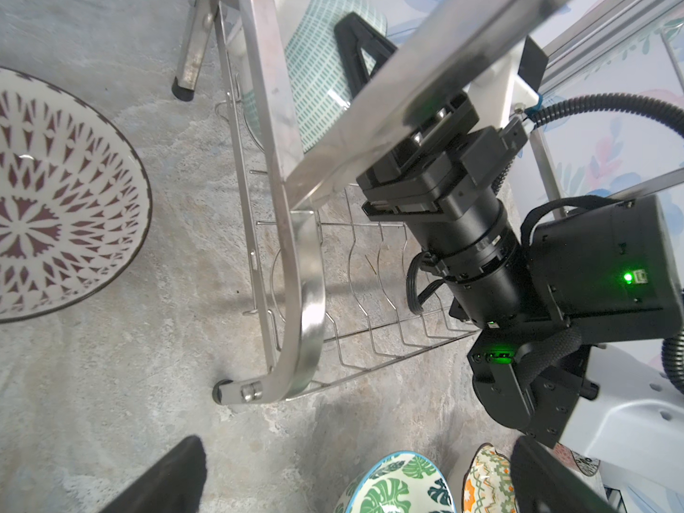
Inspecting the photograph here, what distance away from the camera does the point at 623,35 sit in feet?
1.673

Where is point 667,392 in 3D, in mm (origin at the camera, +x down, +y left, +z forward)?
(75, -191, 172)

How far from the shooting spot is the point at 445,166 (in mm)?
157

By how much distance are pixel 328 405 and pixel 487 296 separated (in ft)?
0.527

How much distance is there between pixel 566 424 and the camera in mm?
190

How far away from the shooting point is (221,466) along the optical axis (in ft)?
0.711

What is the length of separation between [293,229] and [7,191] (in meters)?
0.179

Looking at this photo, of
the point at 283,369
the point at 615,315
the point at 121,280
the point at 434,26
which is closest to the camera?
the point at 434,26

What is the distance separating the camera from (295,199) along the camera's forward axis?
0.119 meters

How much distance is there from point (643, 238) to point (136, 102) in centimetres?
33.1

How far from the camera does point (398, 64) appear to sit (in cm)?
7.6

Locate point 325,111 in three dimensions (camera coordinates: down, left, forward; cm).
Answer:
(-7.6, 0.9, 18.2)

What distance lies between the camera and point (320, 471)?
0.831 feet

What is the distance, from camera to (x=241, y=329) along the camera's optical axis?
25.1cm

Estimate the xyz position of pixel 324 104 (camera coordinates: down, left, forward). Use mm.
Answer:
(-78, 9, 181)

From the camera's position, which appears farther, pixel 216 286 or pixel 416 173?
pixel 216 286

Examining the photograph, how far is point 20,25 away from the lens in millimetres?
227

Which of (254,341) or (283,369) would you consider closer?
(283,369)

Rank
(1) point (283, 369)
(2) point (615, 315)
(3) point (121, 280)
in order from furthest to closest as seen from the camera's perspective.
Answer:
1. (3) point (121, 280)
2. (2) point (615, 315)
3. (1) point (283, 369)

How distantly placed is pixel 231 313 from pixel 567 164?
2.166 ft

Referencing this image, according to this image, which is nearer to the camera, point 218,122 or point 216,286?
point 216,286

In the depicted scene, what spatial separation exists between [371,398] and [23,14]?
0.371m

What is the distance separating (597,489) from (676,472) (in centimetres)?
50.4
